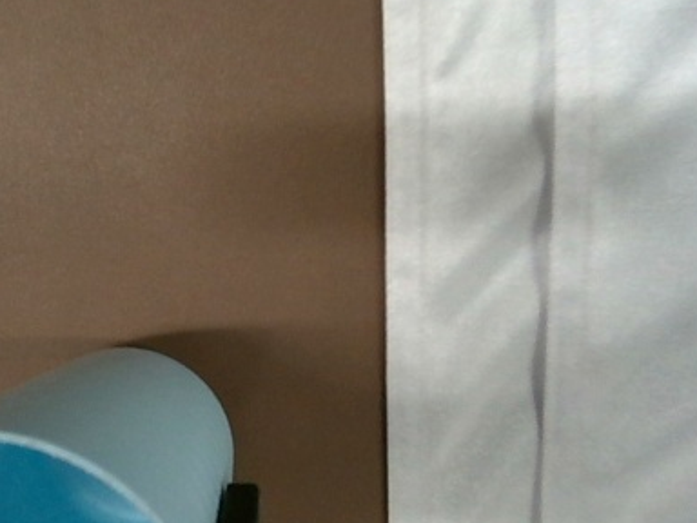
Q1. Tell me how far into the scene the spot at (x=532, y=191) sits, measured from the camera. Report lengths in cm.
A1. 19.5

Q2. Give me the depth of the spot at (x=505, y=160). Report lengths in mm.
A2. 193

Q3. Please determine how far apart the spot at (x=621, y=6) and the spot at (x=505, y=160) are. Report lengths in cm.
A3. 4.7

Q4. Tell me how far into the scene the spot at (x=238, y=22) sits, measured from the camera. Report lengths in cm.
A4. 18.4

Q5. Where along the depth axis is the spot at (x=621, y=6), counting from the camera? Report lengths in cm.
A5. 18.8

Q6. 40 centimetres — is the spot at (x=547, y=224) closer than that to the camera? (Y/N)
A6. Y

